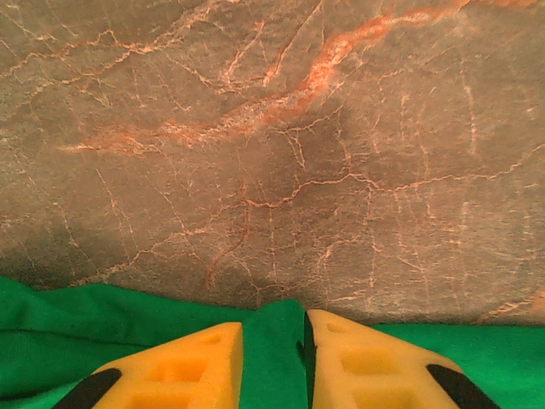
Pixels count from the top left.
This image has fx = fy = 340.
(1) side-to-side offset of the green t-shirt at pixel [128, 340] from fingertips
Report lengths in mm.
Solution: 55 millimeters to the left.
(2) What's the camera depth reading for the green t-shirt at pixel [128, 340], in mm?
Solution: ~127 millimeters.
